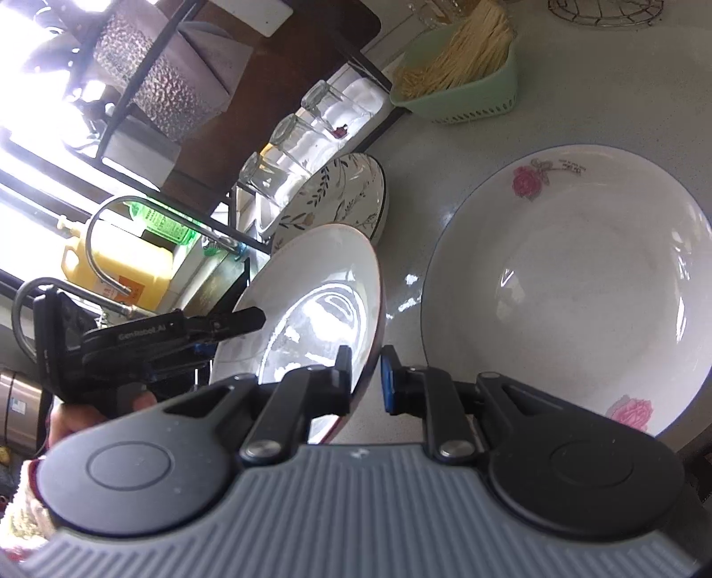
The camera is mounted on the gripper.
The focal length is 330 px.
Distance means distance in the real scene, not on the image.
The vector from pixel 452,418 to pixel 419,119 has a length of 0.379 meters.
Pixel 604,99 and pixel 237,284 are 0.590 meters apart.
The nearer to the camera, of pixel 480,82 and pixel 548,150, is pixel 548,150.
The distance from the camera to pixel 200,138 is 0.396 meters.
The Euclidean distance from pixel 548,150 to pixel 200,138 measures 0.424 meters.
